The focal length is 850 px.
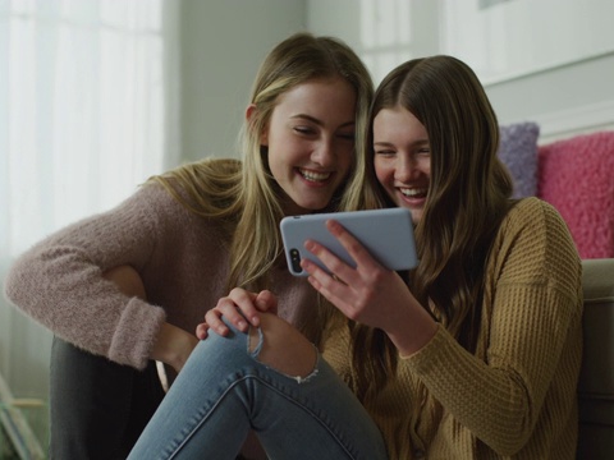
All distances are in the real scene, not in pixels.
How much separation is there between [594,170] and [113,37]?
6.26 feet

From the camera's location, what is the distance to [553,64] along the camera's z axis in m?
2.39

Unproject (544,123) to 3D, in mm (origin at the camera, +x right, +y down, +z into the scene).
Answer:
(668, -301, 2387)

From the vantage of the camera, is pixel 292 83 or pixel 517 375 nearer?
pixel 517 375

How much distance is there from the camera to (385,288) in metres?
0.94

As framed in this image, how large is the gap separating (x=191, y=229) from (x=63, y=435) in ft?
1.31

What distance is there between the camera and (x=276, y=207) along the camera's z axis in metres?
1.46

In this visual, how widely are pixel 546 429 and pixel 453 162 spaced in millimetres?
362

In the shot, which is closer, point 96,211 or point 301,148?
point 301,148

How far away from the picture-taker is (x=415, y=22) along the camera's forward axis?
9.76 ft

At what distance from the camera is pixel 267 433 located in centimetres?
108

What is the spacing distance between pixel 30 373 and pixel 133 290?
64.5 inches

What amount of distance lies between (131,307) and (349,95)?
1.66 feet

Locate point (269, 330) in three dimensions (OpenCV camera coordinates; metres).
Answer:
(-0.05, 0.13, 1.07)

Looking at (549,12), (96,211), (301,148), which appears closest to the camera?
(301,148)

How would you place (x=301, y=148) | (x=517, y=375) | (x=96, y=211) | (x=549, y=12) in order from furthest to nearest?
(x=96, y=211) → (x=549, y=12) → (x=301, y=148) → (x=517, y=375)

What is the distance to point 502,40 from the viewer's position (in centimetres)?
257

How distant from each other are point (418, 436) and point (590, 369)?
9.6 inches

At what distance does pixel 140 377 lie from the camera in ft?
4.72

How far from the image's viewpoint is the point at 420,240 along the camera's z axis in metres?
1.17

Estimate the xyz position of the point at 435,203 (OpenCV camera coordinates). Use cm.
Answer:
(17, -4, 114)

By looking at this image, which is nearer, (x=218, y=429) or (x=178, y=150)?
(x=218, y=429)

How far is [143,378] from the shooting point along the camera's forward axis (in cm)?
145
